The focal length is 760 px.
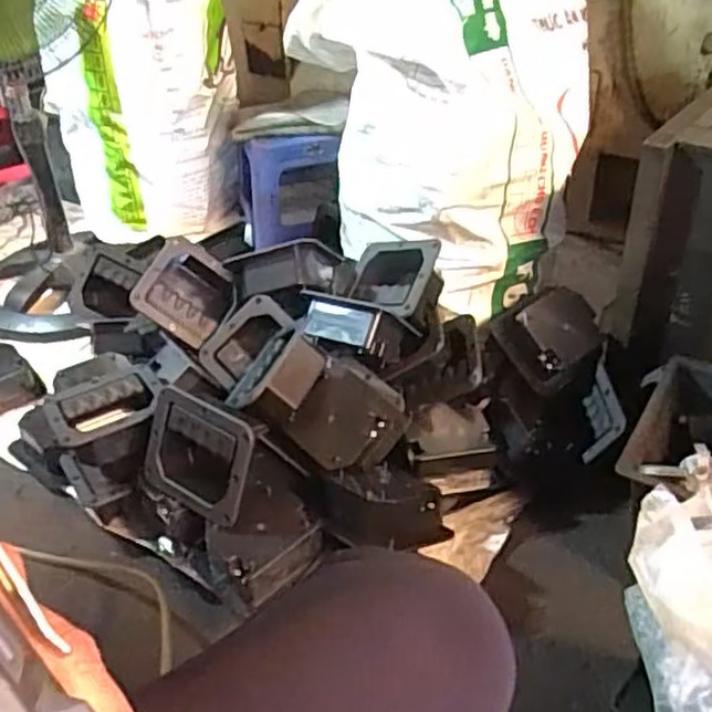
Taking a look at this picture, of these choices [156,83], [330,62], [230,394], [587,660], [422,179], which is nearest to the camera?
[587,660]

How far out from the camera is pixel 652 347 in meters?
1.176

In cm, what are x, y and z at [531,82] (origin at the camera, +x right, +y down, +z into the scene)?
(28.4, -44.5, 122.1)

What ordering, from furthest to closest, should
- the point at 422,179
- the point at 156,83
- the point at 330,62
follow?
the point at 156,83, the point at 330,62, the point at 422,179

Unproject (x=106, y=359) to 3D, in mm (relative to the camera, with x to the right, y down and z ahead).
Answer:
(-398, 6, 1209)

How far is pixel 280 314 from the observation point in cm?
107.4

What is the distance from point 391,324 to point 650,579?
55.1 cm

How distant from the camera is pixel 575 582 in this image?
0.988 meters

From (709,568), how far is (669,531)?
3.5 centimetres

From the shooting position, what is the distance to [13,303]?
5.010 feet

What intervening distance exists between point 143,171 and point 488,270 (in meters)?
0.880

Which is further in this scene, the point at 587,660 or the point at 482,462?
the point at 482,462

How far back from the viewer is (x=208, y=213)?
1.740 m

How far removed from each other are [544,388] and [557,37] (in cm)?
58.3

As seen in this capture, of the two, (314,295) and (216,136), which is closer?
(314,295)

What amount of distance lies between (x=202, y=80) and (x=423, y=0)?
2.016 ft

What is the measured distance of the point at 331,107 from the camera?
164.7 centimetres

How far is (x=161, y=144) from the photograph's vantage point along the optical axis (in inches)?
64.48

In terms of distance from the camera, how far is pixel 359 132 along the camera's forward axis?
1211 mm

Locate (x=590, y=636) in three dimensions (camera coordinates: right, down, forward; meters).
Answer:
(0.274, 0.327, 0.923)

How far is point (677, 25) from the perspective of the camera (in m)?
1.337

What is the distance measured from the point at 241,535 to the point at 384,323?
32.7cm

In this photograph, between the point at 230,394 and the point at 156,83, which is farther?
the point at 156,83
